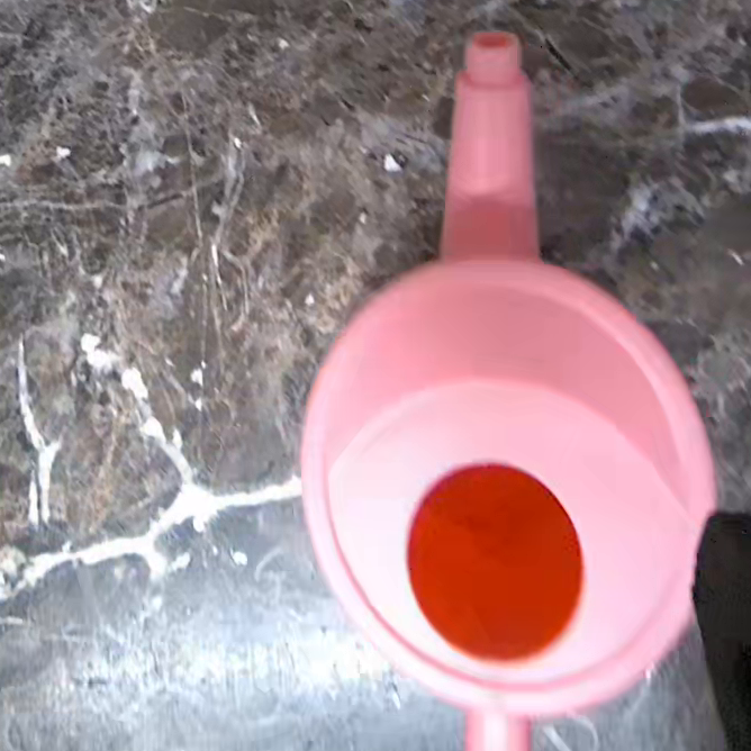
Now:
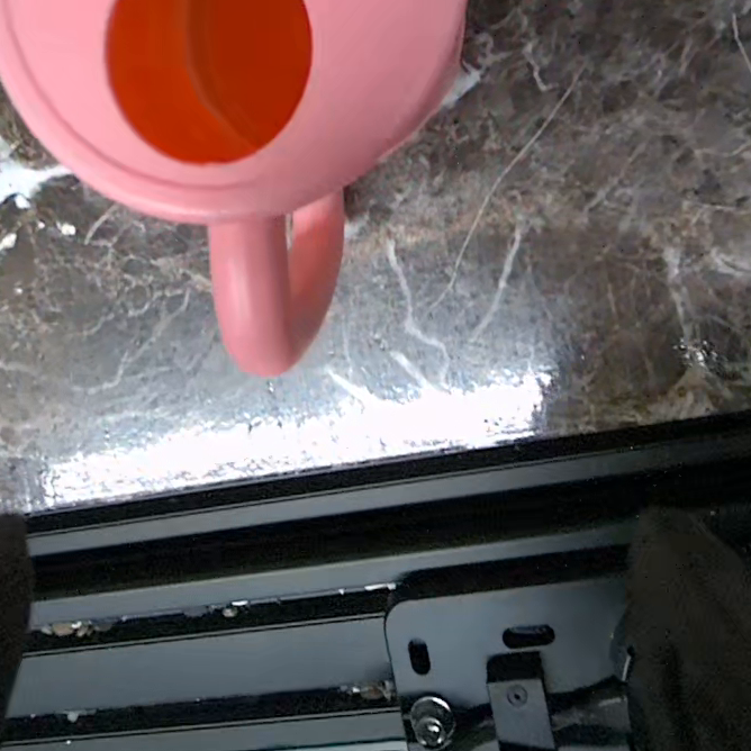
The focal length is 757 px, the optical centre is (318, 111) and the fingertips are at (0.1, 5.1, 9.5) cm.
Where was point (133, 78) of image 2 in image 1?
[426, 570]
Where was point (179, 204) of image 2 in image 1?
[453, 687]
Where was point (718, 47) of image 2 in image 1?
out of view
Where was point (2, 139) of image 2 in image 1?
[187, 463]
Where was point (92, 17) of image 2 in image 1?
[398, 517]
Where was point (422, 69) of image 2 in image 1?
[673, 611]
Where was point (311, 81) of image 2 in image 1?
[582, 611]
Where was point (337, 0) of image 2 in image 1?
[608, 546]
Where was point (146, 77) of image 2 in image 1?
[434, 566]
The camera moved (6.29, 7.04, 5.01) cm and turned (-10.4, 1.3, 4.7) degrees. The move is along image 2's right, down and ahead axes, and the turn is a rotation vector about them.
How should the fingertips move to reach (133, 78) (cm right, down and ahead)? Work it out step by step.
Same point in image 1: (426, 570)
Lens distortion: small, but non-square pixels can throw off triangulation
Depth ~ 14.3 cm
Right of the camera = (x - centre x) * depth / focal length = (133 - 318) * 14.3 / 757 = -3.5 cm
Down from the camera = (y - centre y) * depth / focal length = (78 - 111) * 14.3 / 757 = -0.6 cm
Offset = (right, down, depth) - fingertips = (-3.5, -0.6, 14.3) - (0.1, 5.1, 9.5) = (-3.6, -5.7, 4.8) cm
If I closed now, would that point be between the fingertips? no
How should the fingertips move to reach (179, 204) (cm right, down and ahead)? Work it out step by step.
Same point in image 1: (453, 687)
Lens distortion: small
With the camera's turn undone = (453, 687) rotated by (10.4, -1.3, -4.7) degrees = (458, 483)
Shift in x = 458 - 179 = 279 px
Pixels from centre = 458 - 318 = 140 px
Depth = (focal length * move right - pixels from centre * move ahead) / shift = (757 * 6.29 - 140 * 5.01) / 279 = (4761.53 - 701.4) / 279 = 4060.13 / 279 = 14.6 cm
Right of the camera = (x - centre x) * depth / focal length = (179 - 318) * 14.6 / 757 = -2.7 cm
Down from the camera = (y - centre y) * depth / focal length = (204 - 111) * 14.6 / 757 = 1.8 cm
Offset = (right, down, depth) - fingertips = (-2.7, 1.8, 14.6) - (0.1, 5.1, 9.5) = (-2.8, -3.3, 5.1) cm
If I closed now, would that point be between the fingertips? no
